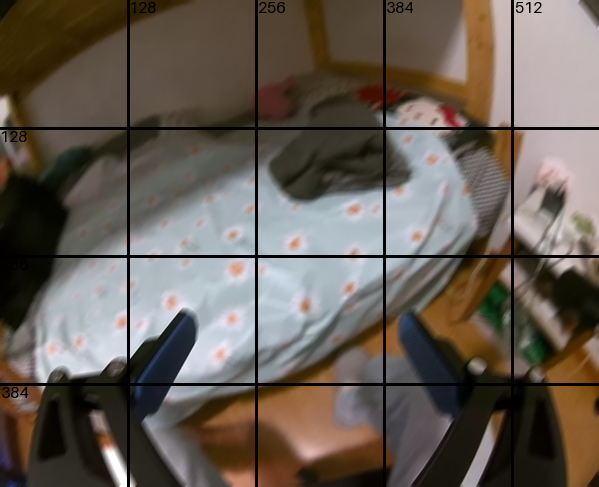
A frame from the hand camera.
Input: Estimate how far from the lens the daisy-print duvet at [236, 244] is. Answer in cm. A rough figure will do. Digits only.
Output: 55
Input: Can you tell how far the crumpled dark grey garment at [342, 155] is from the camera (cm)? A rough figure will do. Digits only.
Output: 53
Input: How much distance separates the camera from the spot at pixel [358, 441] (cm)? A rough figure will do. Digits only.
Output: 59
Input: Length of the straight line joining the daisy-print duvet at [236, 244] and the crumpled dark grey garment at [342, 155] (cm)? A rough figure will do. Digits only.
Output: 31
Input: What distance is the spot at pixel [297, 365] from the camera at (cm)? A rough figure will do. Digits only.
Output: 55
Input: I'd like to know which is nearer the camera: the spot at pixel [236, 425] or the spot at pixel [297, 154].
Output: spot at pixel [297, 154]
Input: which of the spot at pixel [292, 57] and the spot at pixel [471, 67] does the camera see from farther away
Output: spot at pixel [292, 57]
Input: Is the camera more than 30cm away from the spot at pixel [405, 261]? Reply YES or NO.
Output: YES
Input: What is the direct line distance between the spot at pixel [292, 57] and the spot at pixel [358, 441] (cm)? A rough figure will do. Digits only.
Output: 200
